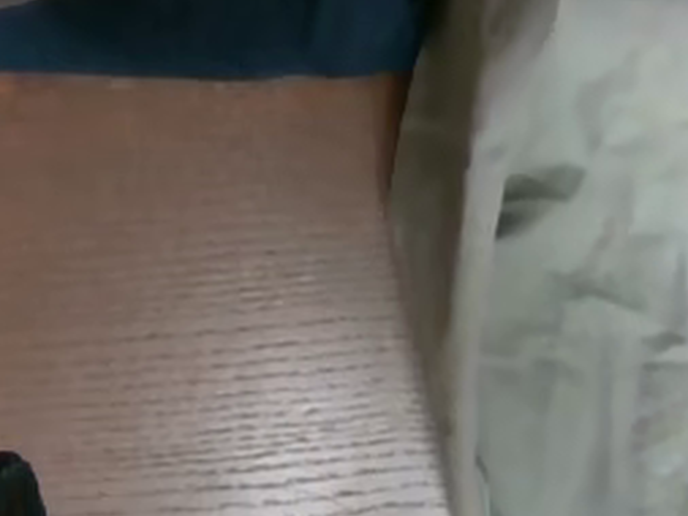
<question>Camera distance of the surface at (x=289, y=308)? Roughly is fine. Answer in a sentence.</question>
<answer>Looking through the camera, the surface at (x=289, y=308) is about 263 mm away.</answer>
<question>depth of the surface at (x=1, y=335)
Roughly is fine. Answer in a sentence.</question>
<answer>Measured from the camera, the surface at (x=1, y=335) is 264 mm away.</answer>
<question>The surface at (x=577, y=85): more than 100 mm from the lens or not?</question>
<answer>Yes.</answer>
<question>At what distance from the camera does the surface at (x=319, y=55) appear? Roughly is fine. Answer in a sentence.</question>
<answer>The surface at (x=319, y=55) has a depth from the camera of 217 mm.</answer>
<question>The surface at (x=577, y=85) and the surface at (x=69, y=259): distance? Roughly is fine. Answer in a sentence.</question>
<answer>A straight line from the surface at (x=577, y=85) to the surface at (x=69, y=259) would be 151 mm long.</answer>
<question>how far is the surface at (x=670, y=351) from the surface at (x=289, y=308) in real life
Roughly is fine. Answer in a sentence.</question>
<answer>The Euclidean distance from the surface at (x=289, y=308) to the surface at (x=670, y=351) measures 116 mm.</answer>
